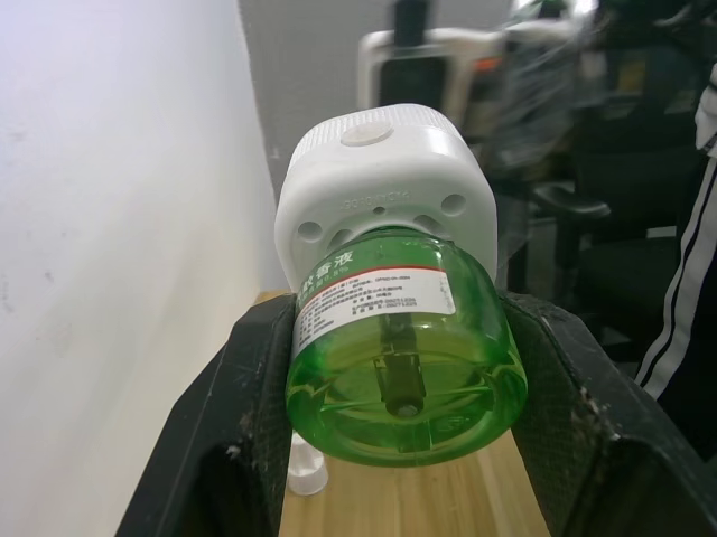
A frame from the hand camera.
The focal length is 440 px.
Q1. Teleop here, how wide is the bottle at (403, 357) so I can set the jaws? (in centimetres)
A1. 3.6

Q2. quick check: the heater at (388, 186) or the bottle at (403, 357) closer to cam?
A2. bottle

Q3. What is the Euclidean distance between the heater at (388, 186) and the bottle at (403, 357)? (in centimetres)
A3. 4.0

